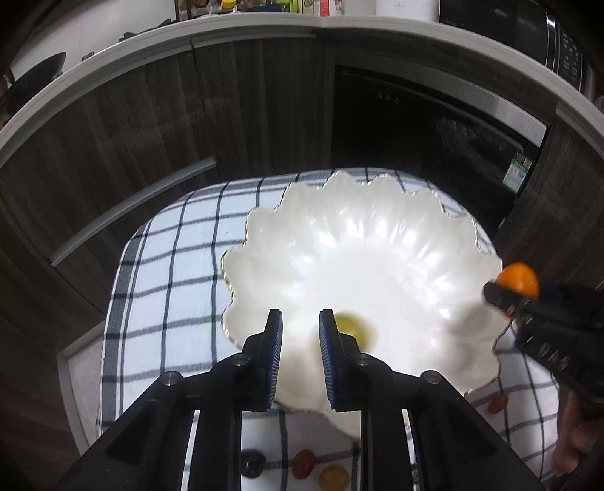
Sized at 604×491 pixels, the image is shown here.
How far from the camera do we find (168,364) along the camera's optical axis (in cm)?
19.4

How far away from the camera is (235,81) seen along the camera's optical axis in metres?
0.441

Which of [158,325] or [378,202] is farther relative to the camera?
[378,202]

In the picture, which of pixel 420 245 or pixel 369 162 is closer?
pixel 420 245

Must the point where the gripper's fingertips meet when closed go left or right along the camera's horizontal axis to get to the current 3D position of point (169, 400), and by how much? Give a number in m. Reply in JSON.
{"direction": "left", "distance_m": 0.038}

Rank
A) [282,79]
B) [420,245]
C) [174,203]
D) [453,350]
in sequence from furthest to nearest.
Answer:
[282,79] → [174,203] → [420,245] → [453,350]

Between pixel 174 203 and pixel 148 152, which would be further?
pixel 148 152

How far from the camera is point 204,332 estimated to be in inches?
8.66

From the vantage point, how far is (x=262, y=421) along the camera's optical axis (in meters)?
0.168

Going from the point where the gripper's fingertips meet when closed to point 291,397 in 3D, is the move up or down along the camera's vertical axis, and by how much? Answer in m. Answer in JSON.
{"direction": "down", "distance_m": 0.061}

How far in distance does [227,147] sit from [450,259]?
23.26 inches

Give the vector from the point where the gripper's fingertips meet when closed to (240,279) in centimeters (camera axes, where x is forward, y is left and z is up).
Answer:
(7.3, 5.2, 1.5)

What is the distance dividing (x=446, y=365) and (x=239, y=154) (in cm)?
67.1

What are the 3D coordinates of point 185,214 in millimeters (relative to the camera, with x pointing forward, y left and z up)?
(333, 181, 68)

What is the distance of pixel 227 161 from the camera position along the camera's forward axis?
601mm

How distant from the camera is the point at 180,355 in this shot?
0.660 ft

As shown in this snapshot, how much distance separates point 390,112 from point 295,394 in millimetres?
633

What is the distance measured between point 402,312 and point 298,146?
0.666 m

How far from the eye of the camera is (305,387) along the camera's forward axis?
162 mm

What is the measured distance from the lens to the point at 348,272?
0.260 m

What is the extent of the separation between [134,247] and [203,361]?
214 mm

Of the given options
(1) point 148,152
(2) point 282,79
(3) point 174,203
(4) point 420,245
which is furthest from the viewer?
(2) point 282,79

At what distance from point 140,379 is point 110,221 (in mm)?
486

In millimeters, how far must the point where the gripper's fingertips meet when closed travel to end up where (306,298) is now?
111

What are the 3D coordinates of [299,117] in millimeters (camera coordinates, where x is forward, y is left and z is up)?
(635, 0, 439)

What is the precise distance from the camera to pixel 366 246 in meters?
0.281

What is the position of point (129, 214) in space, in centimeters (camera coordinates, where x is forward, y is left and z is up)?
(48.9, 45.3, 11.5)
